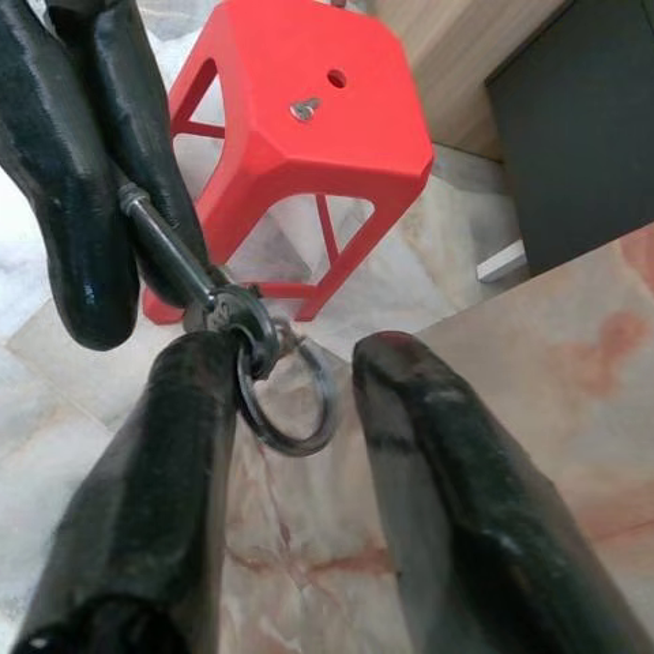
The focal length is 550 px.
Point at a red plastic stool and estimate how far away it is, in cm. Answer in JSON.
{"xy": [323, 112], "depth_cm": 62.5}
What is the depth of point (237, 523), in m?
0.563
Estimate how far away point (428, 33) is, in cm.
107.1
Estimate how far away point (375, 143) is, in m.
0.644
